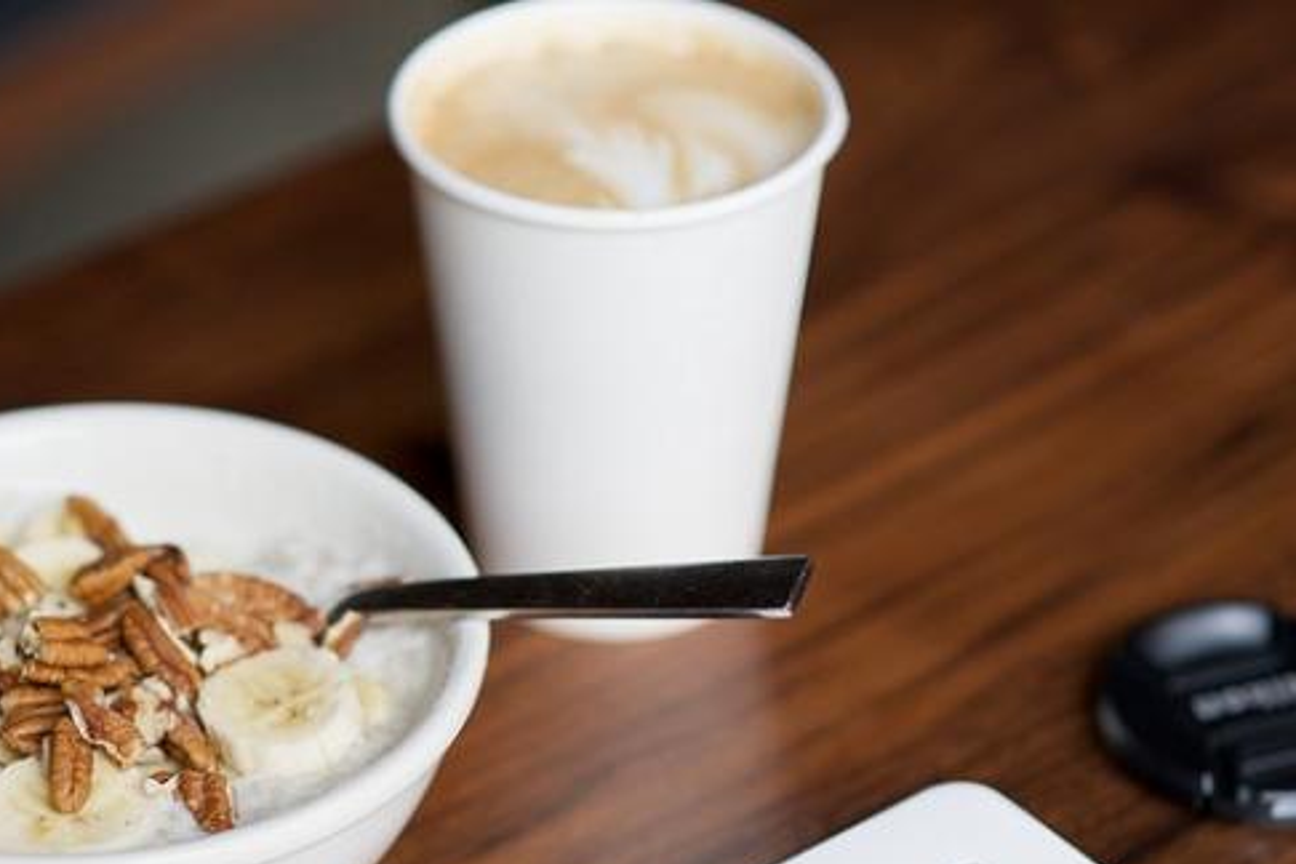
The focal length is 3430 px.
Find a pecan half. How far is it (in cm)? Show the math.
Position in the image: (161, 652)
Endpoints: (126, 609), (196, 692)
Size in pixels = sqrt((196 - 126)^2 + (692 - 609)^2) = 109 px
Actual size ≈ 2.0 cm
Distance = focal length * actual size / size in pixels = 3430 * 2.0 / 109 = 62.9 cm
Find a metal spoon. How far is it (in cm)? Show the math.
Position in the image: (601, 593)
Endpoints: (329, 614), (804, 582)
Size in pixels = sqrt((804 - 329)^2 + (614 - 582)^2) = 476 px
Actual size ≈ 8.9 cm
Distance = focal length * actual size / size in pixels = 3430 * 8.9 / 476 = 64.1 cm
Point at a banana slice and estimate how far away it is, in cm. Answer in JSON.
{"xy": [57, 830], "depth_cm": 61.0}
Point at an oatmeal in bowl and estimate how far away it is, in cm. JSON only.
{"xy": [86, 686], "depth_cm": 63.2}
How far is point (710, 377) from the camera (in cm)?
68.4
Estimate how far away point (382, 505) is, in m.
0.682
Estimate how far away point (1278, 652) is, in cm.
69.4
